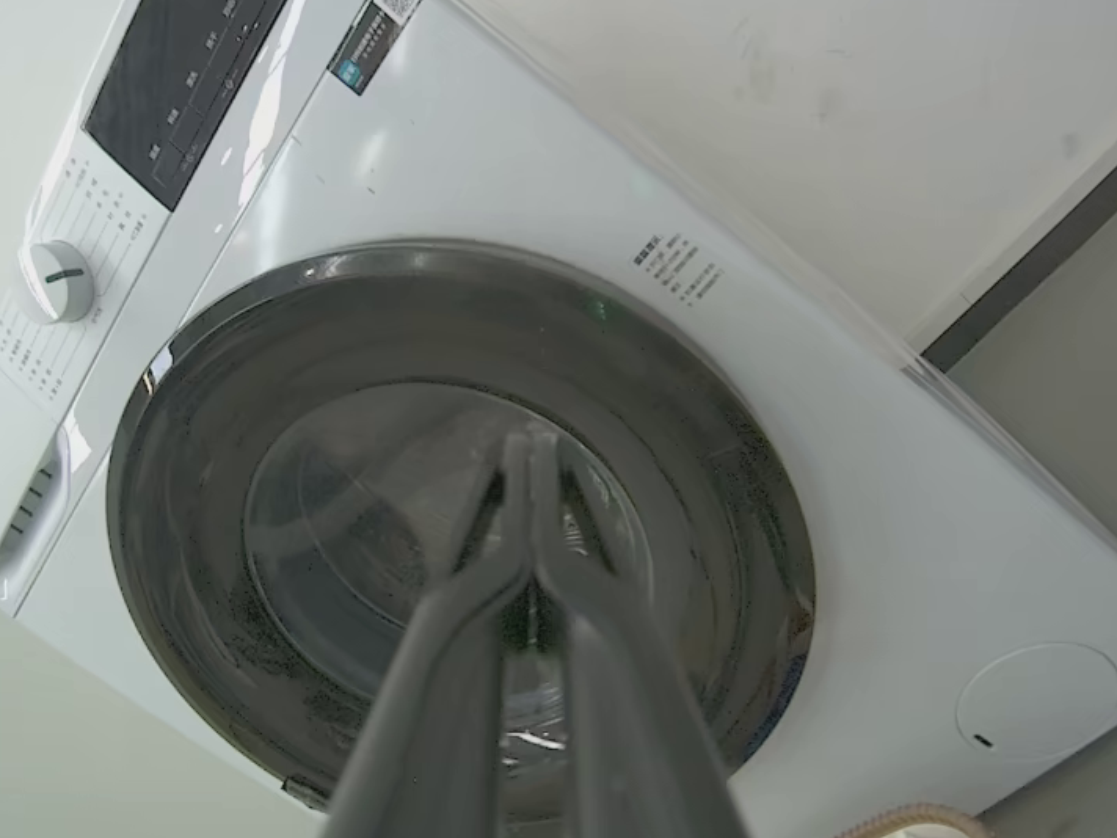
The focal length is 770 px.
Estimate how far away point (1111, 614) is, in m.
0.509
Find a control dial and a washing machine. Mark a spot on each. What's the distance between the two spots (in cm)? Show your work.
Control dial: at (55, 264), depth ≈ 51.3 cm
Washing machine: at (361, 269), depth ≈ 43.0 cm
Gap across the image ≈ 22.3 cm
Depth gap = 51.3 − 43.0 = 8.3 cm
Total distance = √(gap across the image² + depth gap²) = √(22.3² + 8.3²) = 23.8 cm
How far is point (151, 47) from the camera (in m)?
0.462
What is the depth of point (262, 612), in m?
0.604
